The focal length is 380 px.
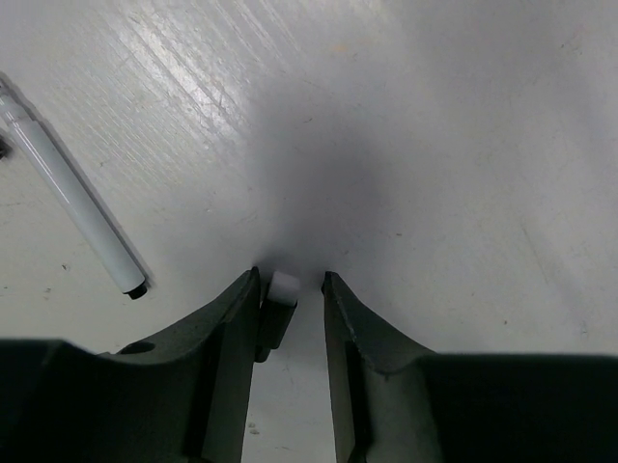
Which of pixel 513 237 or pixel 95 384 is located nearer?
pixel 95 384

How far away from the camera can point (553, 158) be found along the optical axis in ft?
0.421

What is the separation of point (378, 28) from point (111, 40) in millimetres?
81

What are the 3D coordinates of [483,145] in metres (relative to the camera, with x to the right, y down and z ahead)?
(0.059, -0.030, 0.127)

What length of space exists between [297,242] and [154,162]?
0.058m

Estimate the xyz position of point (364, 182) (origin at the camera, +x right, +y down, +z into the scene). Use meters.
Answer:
(0.020, -0.018, 0.133)

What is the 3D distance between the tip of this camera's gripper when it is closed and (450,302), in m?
0.066

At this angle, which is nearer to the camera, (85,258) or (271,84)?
(271,84)

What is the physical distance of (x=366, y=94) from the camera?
0.394 ft

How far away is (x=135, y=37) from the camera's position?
0.373ft

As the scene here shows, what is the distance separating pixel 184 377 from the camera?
0.062m

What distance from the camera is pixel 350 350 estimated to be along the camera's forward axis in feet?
0.247

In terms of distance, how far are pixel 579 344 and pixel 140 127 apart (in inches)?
7.82

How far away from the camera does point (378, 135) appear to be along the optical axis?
0.126 metres

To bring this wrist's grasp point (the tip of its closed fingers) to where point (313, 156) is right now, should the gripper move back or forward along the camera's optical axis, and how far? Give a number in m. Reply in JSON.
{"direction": "back", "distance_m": 0.020}

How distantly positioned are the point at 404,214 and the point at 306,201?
1.42 inches

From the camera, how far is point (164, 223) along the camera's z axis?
141 mm

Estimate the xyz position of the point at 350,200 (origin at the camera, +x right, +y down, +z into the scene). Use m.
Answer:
(0.015, -0.012, 0.136)

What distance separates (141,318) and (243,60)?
11.4cm

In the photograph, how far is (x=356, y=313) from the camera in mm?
99

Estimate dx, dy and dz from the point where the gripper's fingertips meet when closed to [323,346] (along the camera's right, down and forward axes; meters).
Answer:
(0.013, 0.032, 0.017)

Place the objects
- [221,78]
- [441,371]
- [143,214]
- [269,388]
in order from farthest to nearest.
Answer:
1. [269,388]
2. [143,214]
3. [221,78]
4. [441,371]

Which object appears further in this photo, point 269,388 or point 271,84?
point 269,388

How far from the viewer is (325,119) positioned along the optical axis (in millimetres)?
124

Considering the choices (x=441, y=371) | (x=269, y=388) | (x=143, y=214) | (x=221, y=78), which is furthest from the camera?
(x=269, y=388)

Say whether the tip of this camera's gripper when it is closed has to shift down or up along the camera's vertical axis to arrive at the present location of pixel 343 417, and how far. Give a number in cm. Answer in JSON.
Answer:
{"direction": "down", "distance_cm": 2.2}

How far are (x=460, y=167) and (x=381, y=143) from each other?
2.9cm
